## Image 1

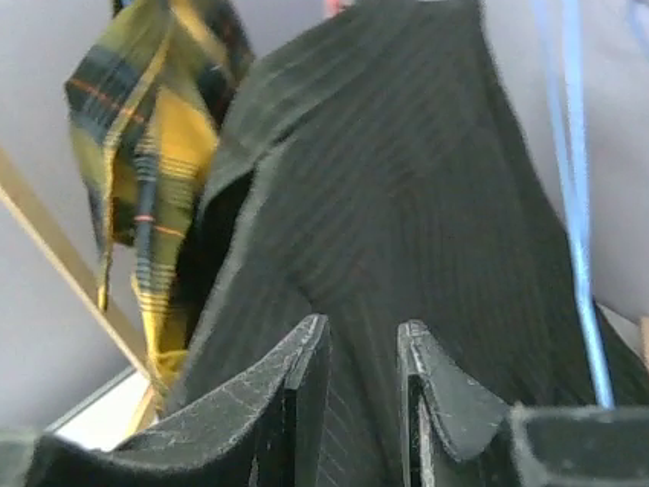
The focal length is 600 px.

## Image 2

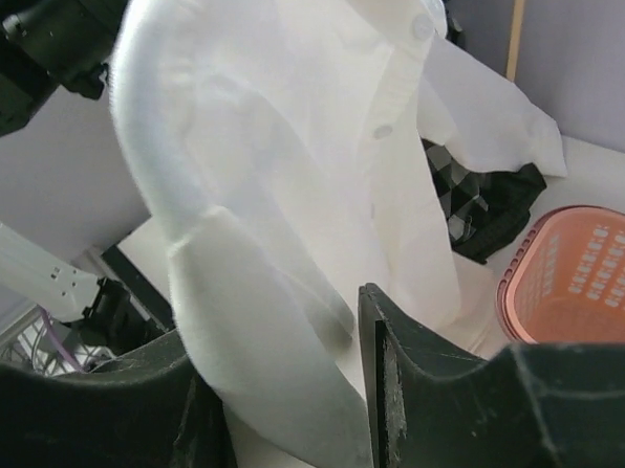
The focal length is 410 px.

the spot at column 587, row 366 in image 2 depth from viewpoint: 3.8cm
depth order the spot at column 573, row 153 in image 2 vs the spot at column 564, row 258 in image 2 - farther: The spot at column 573, row 153 in image 2
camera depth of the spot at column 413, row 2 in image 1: 38.8cm
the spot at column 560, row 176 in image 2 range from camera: 68.5cm
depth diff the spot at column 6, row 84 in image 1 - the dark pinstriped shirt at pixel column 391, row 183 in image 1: 21.8cm
